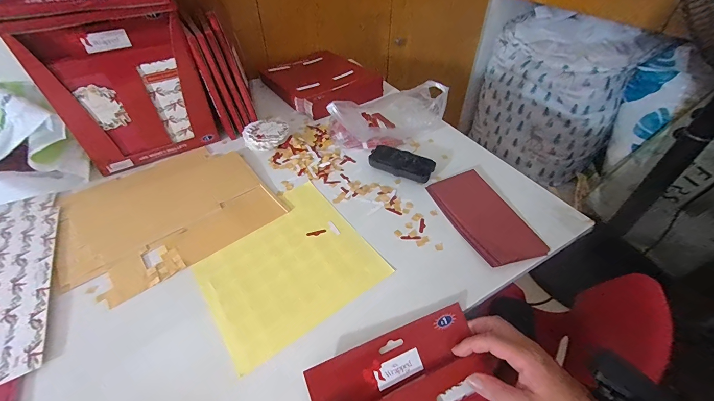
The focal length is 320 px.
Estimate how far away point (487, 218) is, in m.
0.48
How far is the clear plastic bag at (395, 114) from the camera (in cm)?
61.4
